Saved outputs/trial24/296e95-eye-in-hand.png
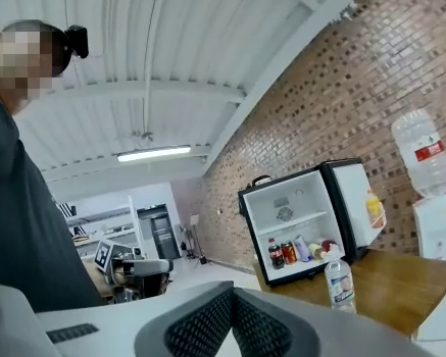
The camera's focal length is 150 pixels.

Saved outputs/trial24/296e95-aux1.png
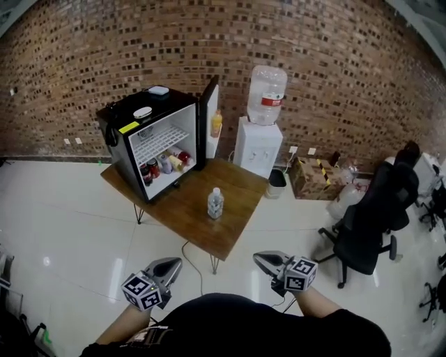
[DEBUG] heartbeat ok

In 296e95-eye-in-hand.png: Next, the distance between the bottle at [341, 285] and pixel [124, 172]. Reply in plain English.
Looks like 12.5 feet.
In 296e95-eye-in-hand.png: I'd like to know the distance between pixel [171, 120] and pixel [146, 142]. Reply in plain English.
1.9 feet or so.
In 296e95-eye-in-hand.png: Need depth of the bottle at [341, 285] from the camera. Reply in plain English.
About 0.9 feet.
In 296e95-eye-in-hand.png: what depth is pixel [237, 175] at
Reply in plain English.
About 8.7 feet from the camera.
